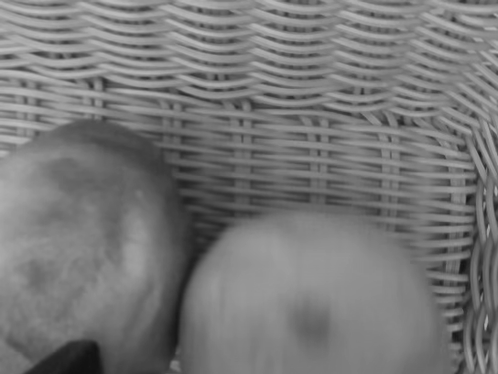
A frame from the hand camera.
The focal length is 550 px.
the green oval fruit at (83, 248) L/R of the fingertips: Left
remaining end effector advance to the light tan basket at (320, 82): 9 cm
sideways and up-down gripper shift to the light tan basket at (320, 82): Right by 1 cm, up by 5 cm
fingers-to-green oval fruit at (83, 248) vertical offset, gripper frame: Up by 2 cm
